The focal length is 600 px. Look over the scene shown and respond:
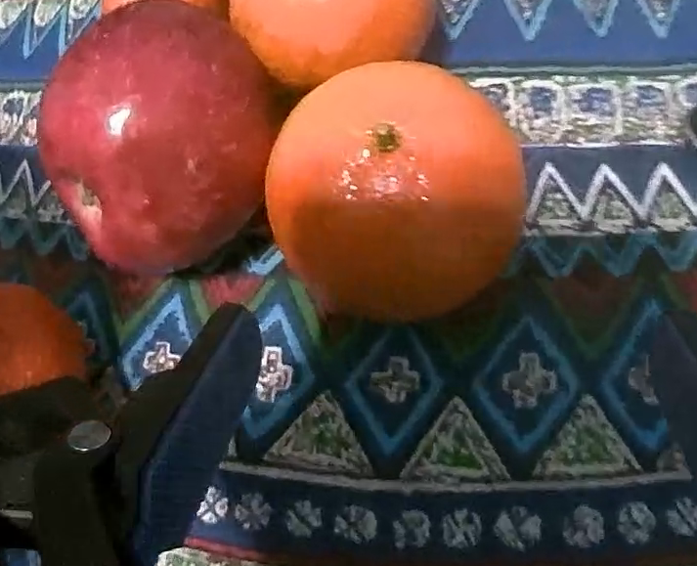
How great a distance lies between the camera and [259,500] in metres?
0.164

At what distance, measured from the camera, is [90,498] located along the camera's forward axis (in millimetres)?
72

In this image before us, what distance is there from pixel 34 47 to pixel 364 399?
0.209m

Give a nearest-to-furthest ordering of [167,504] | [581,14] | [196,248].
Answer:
[167,504], [196,248], [581,14]

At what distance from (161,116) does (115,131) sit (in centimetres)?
1.2

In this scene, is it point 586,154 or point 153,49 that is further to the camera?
point 586,154

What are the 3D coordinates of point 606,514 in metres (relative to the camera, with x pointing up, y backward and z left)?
(-0.065, -0.142, -0.064)

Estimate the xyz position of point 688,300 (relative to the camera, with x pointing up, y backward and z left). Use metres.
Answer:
(-0.009, -0.154, -0.096)

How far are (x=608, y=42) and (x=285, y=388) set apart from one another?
155mm

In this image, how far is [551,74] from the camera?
18.3 cm

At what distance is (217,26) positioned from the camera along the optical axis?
14.7 cm

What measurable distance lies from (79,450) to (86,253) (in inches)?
5.44

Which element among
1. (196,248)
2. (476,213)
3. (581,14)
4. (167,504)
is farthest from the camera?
(581,14)

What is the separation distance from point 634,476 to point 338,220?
10.3 cm

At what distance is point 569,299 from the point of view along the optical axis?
0.164m

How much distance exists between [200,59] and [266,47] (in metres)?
0.025

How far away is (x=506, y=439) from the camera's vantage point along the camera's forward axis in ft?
0.512

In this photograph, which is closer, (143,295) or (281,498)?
(281,498)

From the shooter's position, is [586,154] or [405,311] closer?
[405,311]

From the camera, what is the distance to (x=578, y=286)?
0.538ft

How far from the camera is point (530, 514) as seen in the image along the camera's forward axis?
0.483ft

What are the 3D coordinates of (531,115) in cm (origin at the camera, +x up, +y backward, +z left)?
(5.3, -18.2, -5.9)

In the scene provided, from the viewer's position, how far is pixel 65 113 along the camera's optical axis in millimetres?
140
